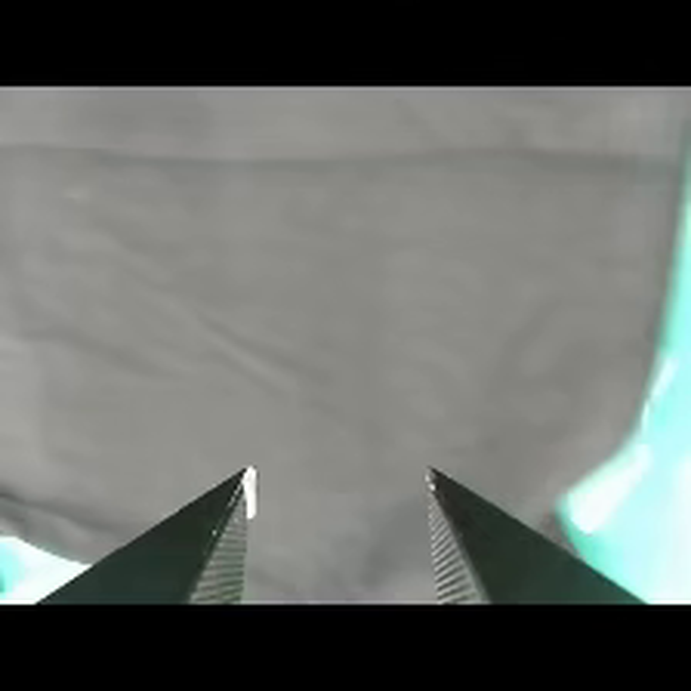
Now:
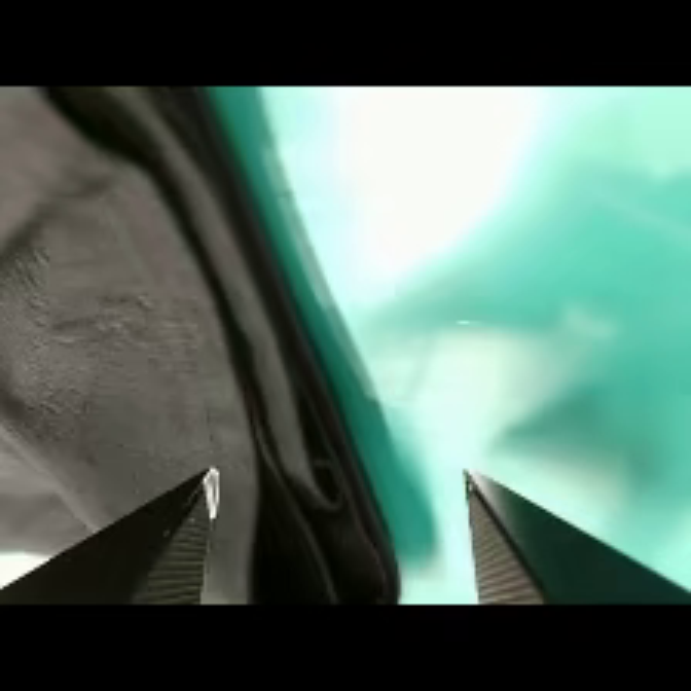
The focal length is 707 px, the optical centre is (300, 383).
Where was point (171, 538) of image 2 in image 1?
on the gripper
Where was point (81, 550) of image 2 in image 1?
on the gripper
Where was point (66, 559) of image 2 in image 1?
on the gripper
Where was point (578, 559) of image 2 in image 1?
on the gripper
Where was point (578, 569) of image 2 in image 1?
on the gripper
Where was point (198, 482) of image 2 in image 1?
on the gripper
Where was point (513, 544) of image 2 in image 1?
on the gripper
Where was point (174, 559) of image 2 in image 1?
on the gripper
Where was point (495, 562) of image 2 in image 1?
on the gripper
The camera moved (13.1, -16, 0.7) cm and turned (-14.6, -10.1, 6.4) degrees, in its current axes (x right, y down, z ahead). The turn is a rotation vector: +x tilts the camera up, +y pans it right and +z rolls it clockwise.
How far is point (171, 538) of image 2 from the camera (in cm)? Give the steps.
Match in image 1: it moves with the camera, so can't triangulate
Depth: about 13.1 cm
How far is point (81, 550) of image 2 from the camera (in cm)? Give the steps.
Match in image 1: it moves with the camera, so can't triangulate
Depth: about 11.9 cm
